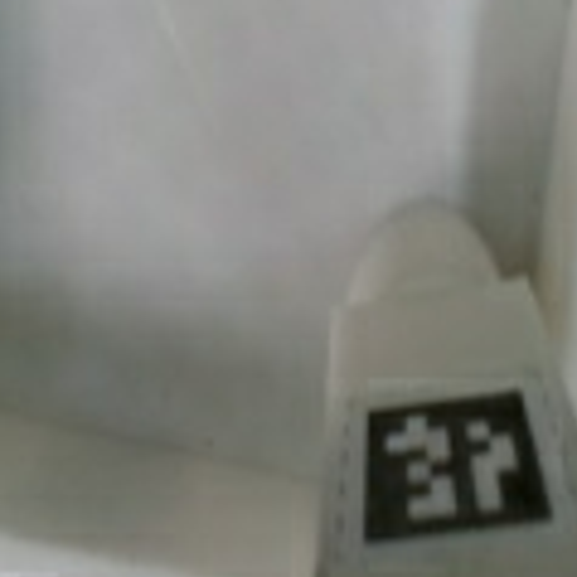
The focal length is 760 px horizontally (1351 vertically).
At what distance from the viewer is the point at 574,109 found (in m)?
0.13

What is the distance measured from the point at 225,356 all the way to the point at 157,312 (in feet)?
0.05

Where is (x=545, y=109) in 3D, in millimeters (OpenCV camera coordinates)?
(49, -19, 142)

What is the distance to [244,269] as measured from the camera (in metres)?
0.15

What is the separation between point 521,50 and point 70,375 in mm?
95

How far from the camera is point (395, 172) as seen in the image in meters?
0.15

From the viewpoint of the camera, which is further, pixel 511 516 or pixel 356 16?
pixel 356 16

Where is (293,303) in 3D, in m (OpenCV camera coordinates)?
(0.001, 0.002, 0.152)

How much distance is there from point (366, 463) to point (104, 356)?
3.18 inches

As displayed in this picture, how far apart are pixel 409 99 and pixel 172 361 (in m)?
0.06

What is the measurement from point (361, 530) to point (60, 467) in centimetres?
8.5

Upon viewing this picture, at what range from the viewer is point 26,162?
0.15 m

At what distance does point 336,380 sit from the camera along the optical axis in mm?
106

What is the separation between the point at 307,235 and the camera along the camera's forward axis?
15.0 cm

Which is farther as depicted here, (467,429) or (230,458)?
(230,458)

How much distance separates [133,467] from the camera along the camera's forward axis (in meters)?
0.15

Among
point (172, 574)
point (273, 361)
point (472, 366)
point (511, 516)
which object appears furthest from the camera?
point (273, 361)

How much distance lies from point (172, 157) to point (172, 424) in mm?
31

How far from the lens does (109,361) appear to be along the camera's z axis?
157mm

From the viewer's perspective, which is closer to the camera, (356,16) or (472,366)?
(472,366)

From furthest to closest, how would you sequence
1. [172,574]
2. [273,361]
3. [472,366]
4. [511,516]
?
[273,361]
[172,574]
[472,366]
[511,516]

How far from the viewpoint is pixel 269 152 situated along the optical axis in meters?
0.15

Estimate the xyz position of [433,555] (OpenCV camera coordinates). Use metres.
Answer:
(0.015, 0.015, 0.077)
